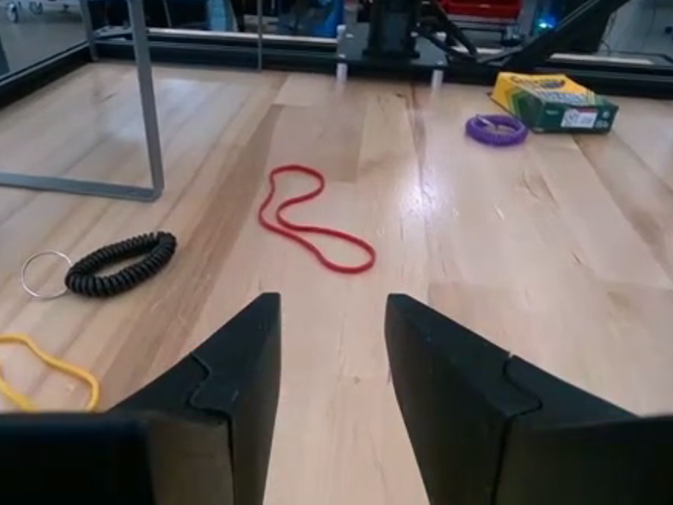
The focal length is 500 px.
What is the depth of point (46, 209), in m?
0.320
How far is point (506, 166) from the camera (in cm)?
38.7
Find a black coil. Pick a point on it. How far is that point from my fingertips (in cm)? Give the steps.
Where the fingertips would meet: pixel (337, 320), depth ≈ 11.0 cm
Black coil: pixel (155, 244), depth ≈ 27.9 cm
Forward = object depth - fingertip depth = 27.9 - 11.0 = 16.9 cm
Right of the fingertips ≈ -8.6 cm
Down from the fingertips ≈ -1.3 cm
Distance = √(forward² + right² + down²) = √(16.9² + (-8.6)² + (-1.3)²) = 19.0 cm
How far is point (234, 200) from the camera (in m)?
0.334
